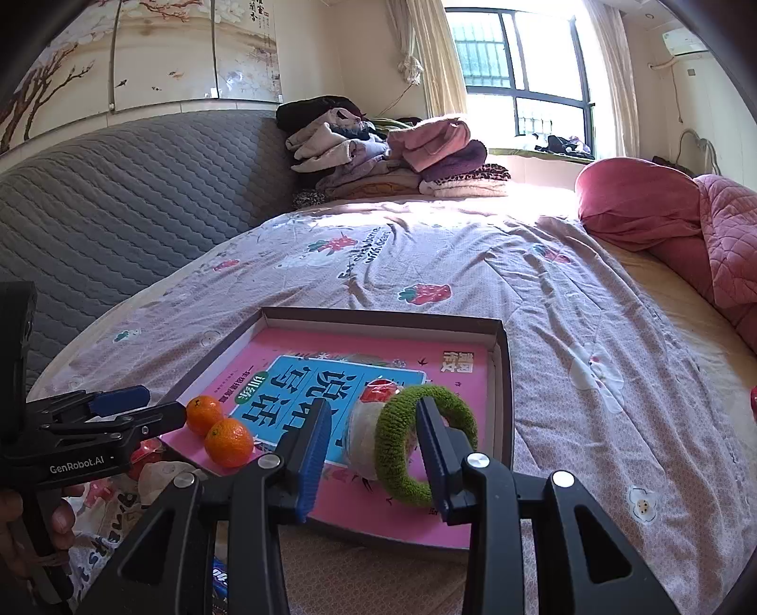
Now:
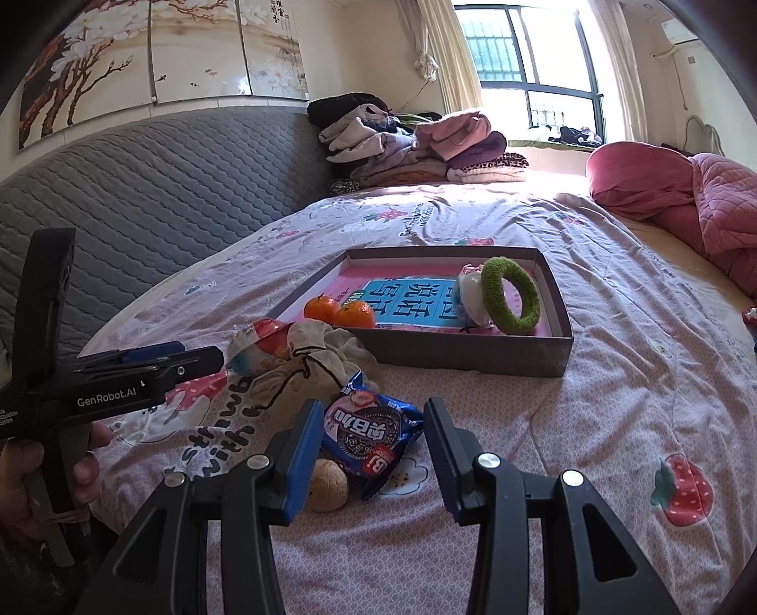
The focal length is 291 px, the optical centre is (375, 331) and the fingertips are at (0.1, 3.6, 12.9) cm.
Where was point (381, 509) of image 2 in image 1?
out of view
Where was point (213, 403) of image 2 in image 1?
[107, 510]
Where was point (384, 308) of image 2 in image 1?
[277, 414]
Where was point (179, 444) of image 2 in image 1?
[86, 545]
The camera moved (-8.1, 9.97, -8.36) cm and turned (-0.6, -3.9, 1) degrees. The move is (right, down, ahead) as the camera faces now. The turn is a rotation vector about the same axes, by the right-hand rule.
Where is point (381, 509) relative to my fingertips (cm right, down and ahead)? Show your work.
Same point in image 1: out of view, so can't triangulate
Depth by eye ≈ 14.8 cm
Right of the camera ≈ 0.3 cm
Down from the camera ≈ 10.5 cm
From the fingertips = (right, down, depth) - fingertips = (0.3, 10.5, 14.8) - (0.1, 3.6, 12.9) = (0.2, 6.9, 1.9) cm
If I closed now, would that point be between the fingertips? no
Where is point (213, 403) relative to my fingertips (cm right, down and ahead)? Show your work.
Same point in image 1: (107, 510)
Lens distortion: too large to triangulate
Depth by eye ≈ 24.1 cm
Right of the camera ≈ -15.5 cm
Down from the camera ≈ 6.9 cm
From the fingertips = (right, down, depth) - fingertips = (-15.5, 6.9, 24.1) - (0.1, 3.6, 12.9) = (-15.6, 3.3, 11.2) cm
If I closed now, would that point be between the fingertips? no
